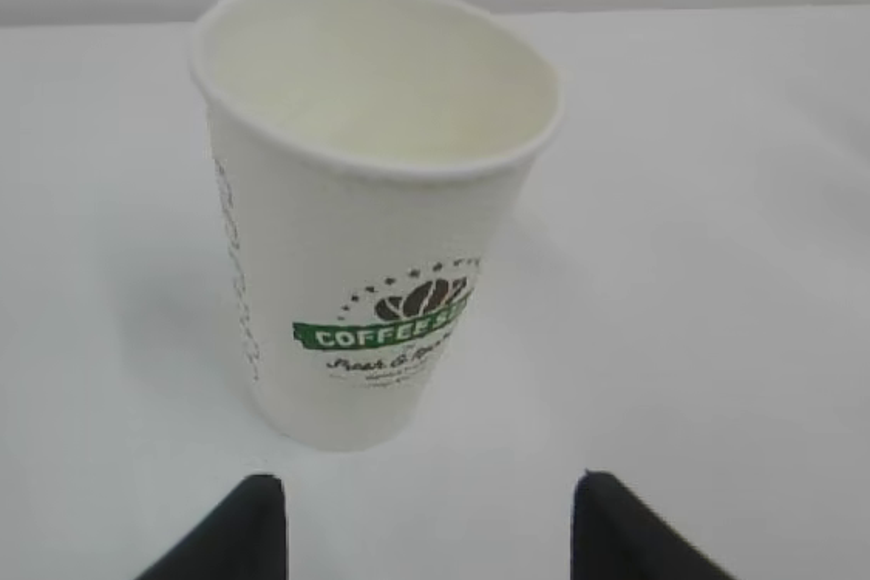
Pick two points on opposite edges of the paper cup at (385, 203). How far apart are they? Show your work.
Actual span ~ 7.4 cm
Endpoints: (225, 232), (525, 179)
Apparent span = sqrt((525 - 225)**2 + (232 - 179)**2) = 305 px
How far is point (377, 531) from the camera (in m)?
0.23
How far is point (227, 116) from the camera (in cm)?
15.5
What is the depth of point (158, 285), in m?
0.28
